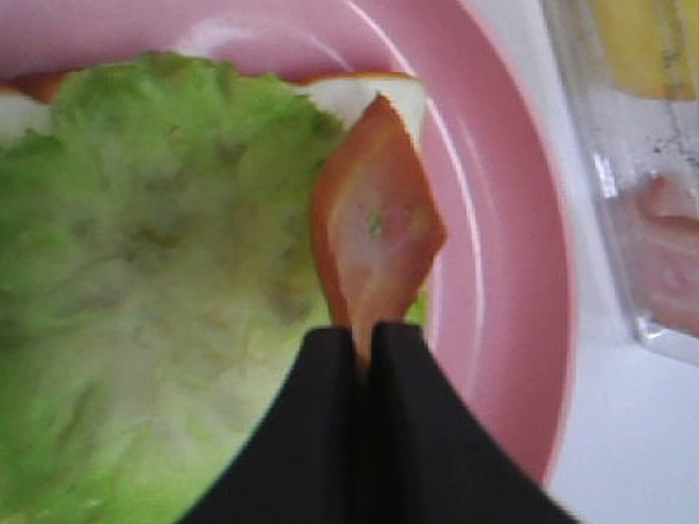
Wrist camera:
Prompt: What's the camera's distance to pixel 525,327?
Response: about 25.8 cm

Prompt: Is pixel 189,296 nearer than 10 cm to the camera or not? True or false?
Response: false

Prompt: Let me check the distance from pixel 532,88 to pixel 27,357.
Response: about 18.7 cm

Prompt: Find the distance between pixel 189,296 and pixel 559,343.
Response: about 11.6 cm

